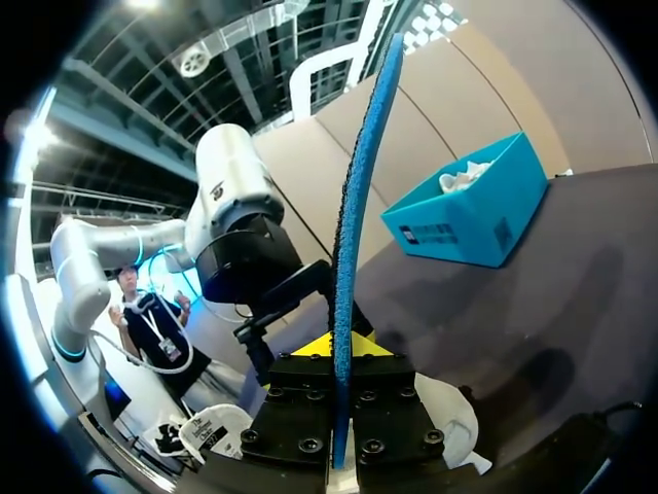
<question>The insole near (355,206) or the spot at pixel (438,330): which one is nearer the camera?</question>
<answer>The insole near (355,206).</answer>
<question>Which sits in front relative to the camera, the spot at pixel (393,423) or the spot at pixel (262,174)?</question>
<answer>The spot at pixel (393,423).</answer>
<question>How far back from the lens is the spot at pixel (324,301) (cm)?</question>
<answer>78.3 centimetres.</answer>
<question>Seen from the camera, which is farther off, the spot at pixel (238,383) or the spot at pixel (418,112)?</question>
<answer>The spot at pixel (418,112).</answer>
